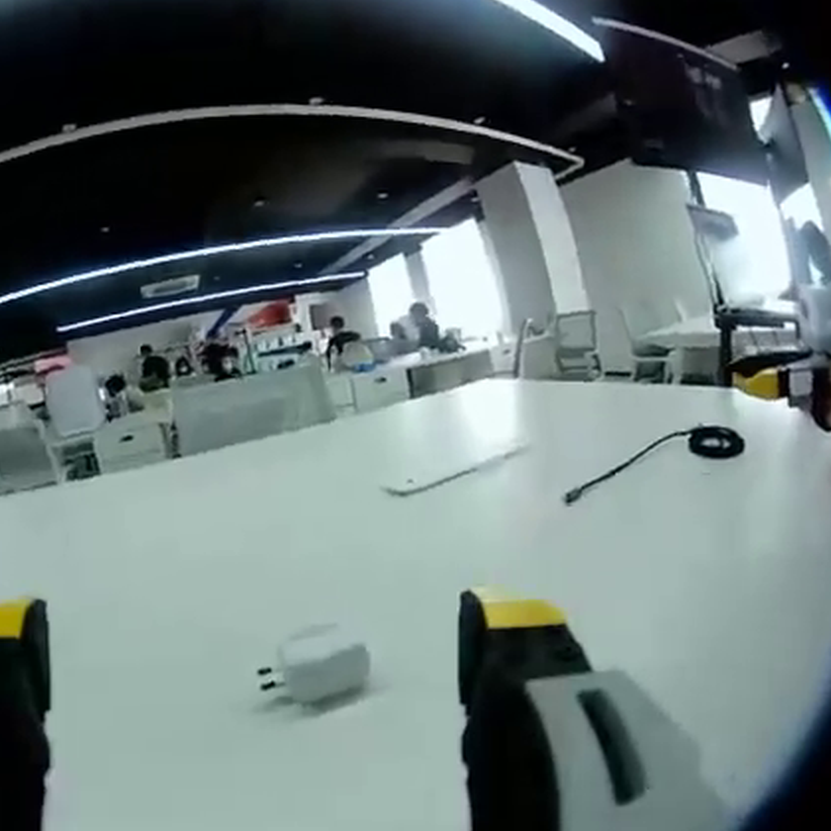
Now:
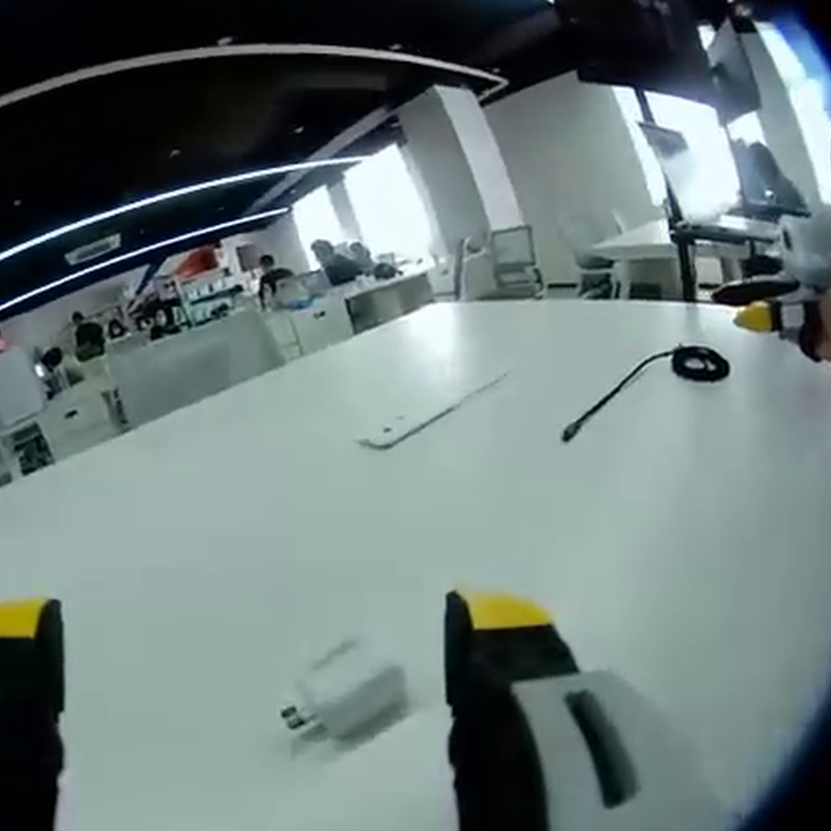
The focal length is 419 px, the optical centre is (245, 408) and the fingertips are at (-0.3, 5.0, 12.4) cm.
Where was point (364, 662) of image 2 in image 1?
[339, 639]
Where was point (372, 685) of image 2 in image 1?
[343, 657]
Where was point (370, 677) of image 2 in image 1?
[341, 650]
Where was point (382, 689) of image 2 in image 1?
[350, 662]
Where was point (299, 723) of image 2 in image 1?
[272, 684]
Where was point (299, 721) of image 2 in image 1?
[272, 682]
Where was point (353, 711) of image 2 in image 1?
[323, 678]
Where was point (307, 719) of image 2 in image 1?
[281, 682]
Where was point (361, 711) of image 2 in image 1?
[332, 680]
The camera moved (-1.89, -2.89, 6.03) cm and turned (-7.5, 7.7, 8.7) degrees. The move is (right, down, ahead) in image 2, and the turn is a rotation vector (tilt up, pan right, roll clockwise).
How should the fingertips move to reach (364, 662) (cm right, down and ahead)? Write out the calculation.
In image 1: (339, 639)
Lens distortion: too large to triangulate
Depth ≈ 17.1 cm
Right of the camera ≈ 5.8 cm
Down from the camera ≈ 12.4 cm
Offset = (right, down, depth) - fingertips = (5.8, 12.4, 17.1) - (-0.3, 5.0, 12.4) = (6.1, 7.4, 4.7) cm
Is that point where the fingertips would close? no
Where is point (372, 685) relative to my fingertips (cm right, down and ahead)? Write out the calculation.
In image 1: (343, 657)
Lens distortion: too large to triangulate
Depth ≈ 16.1 cm
Right of the camera ≈ 6.1 cm
Down from the camera ≈ 13.2 cm
Offset = (right, down, depth) - fingertips = (6.1, 13.2, 16.1) - (-0.3, 5.0, 12.4) = (6.4, 8.2, 3.7) cm
Is that point where the fingertips would close? no
